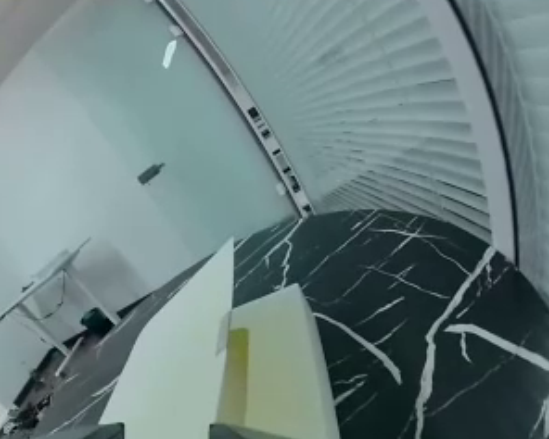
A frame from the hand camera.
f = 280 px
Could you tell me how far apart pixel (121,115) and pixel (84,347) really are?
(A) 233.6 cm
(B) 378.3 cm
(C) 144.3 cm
A

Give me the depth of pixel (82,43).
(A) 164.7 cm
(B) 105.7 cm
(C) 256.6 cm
A

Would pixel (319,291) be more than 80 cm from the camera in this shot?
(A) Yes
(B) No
B

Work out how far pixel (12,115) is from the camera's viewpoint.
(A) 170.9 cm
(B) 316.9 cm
A

